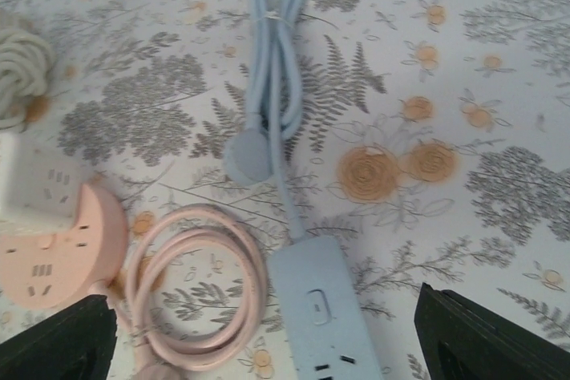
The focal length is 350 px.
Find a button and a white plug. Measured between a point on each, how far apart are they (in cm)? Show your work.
Button: at (317, 299), depth: about 19.2 cm
White plug: at (12, 183), depth: about 20.6 cm
Gap in the image plane: about 19.3 cm
Depth gap = 20.6 - 19.2 = 1.4 cm
Distance = sqrt(gap in the image plane^2 + depth gap^2) = sqrt(19.3^2 + 1.4^2) = 19.4 cm
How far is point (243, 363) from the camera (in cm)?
22.0
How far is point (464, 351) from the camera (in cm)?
7.9
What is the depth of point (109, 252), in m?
0.25
